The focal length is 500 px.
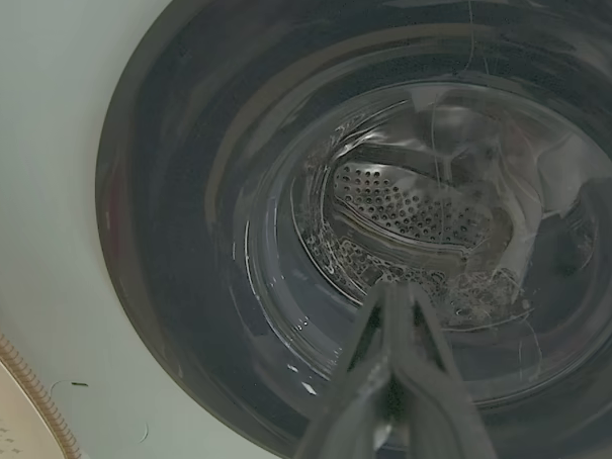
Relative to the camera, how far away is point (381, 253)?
1.410 feet

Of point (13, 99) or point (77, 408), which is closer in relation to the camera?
point (13, 99)

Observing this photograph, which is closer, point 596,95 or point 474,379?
point 596,95

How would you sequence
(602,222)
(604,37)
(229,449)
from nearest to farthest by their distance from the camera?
1. (604,37)
2. (602,222)
3. (229,449)

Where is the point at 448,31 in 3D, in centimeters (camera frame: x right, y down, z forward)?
(8.2, -11.3, 28.4)

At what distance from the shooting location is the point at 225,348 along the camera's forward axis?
0.428m

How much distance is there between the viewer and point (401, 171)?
38.7cm

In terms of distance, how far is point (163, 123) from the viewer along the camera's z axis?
0.341 m

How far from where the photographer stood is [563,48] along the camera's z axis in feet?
0.875

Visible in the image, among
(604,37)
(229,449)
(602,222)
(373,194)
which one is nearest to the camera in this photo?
(604,37)

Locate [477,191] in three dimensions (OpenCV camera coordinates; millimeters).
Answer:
(133, -30, 372)

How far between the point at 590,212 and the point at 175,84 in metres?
0.288

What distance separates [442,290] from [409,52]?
214 millimetres

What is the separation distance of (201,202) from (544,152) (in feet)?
0.795

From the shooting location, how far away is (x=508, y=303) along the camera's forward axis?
405 millimetres

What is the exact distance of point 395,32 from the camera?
293 mm

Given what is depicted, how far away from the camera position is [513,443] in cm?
41.6

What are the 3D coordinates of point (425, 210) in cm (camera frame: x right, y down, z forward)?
(9.9, -1.6, 39.9)

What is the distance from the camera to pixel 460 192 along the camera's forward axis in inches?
14.89

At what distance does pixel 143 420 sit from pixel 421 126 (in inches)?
17.29

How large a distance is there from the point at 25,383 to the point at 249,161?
0.261 m

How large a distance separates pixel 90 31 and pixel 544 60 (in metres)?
0.282

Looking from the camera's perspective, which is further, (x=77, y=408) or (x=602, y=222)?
(x=77, y=408)
